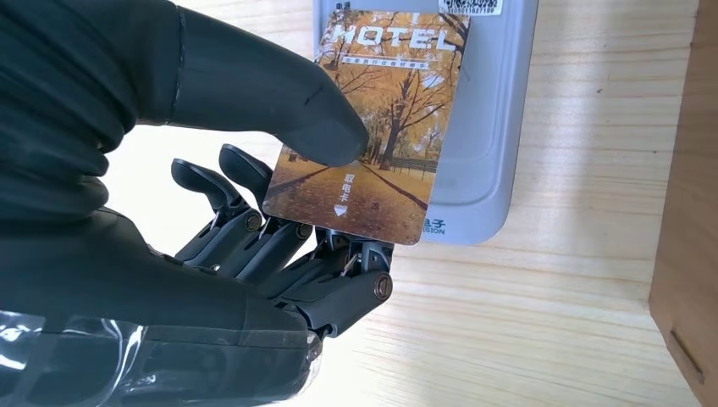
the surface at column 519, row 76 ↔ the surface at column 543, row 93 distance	3 centimetres
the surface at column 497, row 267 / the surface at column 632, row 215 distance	6 centimetres
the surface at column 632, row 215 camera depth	16 centimetres
